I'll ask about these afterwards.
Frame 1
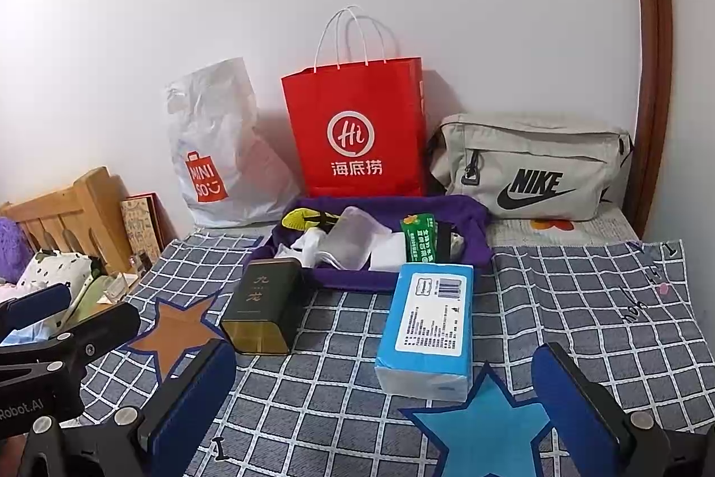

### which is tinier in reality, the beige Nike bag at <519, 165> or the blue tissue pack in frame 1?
the blue tissue pack

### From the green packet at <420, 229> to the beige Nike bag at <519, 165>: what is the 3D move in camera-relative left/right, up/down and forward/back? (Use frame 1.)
17.5 centimetres to the right; 11.0 centimetres up; 2.1 centimetres forward

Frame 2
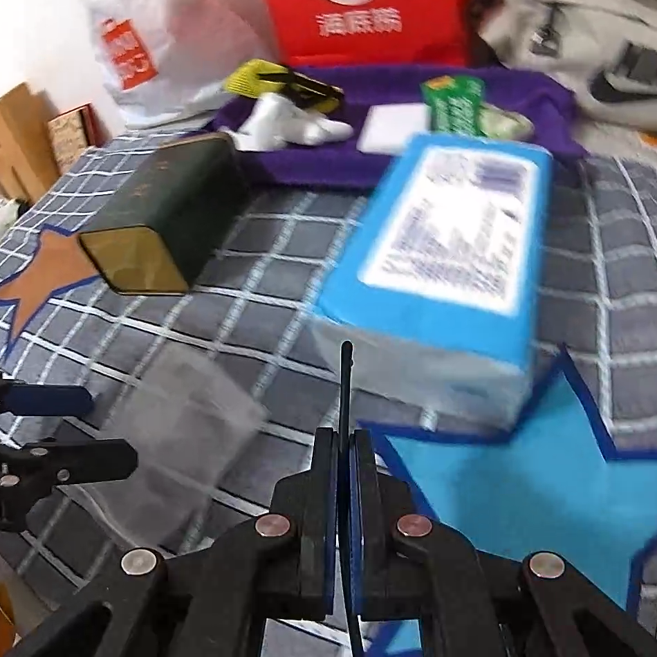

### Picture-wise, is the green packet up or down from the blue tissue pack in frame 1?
up

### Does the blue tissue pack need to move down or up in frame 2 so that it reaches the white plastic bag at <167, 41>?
up

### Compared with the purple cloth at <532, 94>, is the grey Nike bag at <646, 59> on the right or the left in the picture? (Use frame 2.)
right

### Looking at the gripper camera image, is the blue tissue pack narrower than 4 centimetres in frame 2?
no

